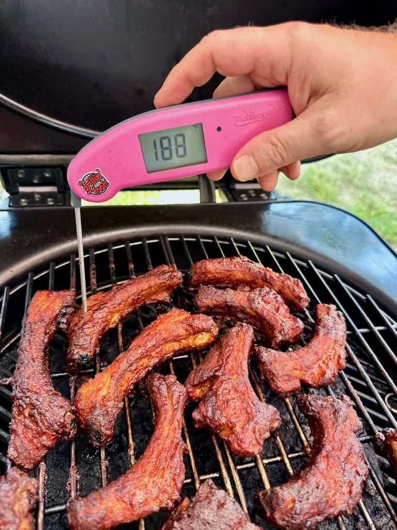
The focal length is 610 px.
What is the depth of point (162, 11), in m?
0.50
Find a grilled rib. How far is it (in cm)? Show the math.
Location: (37, 384)
Edge pixels: (29, 469), (48, 291)
Size in pixels = sqrt((48 - 29)^2 + (469 - 291)^2) = 179 px
True size: about 11.1 cm
Depth = focal length * true size / size in pixels = 610 * 11.1 / 179 = 37.8 cm
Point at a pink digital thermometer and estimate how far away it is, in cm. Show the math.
Location: (173, 142)
Edge pixels: (69, 179), (289, 103)
Size in pixels = sqrt((289 - 69)^2 + (179 - 103)^2) = 233 px
True size: about 15.1 cm
Depth = focal length * true size / size in pixels = 610 * 15.1 / 233 = 39.5 cm
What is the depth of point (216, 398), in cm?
38.4
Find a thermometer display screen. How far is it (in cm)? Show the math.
Location: (173, 148)
Edge pixels: (142, 153), (203, 142)
Size in pixels = sqrt((203 - 142)^2 + (153 - 142)^2) = 62 px
True size: about 4.1 cm
Depth = focal length * true size / size in pixels = 610 * 4.1 / 62 = 40.3 cm
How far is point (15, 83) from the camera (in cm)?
50.5
